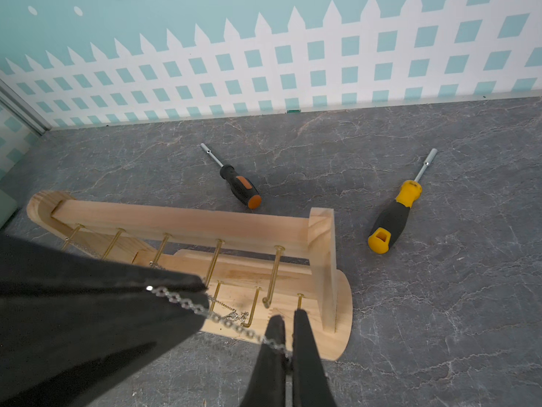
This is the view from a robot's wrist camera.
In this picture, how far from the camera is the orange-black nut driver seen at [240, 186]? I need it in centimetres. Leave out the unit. 38.6
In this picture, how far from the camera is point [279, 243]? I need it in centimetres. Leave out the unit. 15.0
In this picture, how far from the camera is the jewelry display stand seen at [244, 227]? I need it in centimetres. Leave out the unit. 15.9
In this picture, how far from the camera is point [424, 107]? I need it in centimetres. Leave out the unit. 43.5
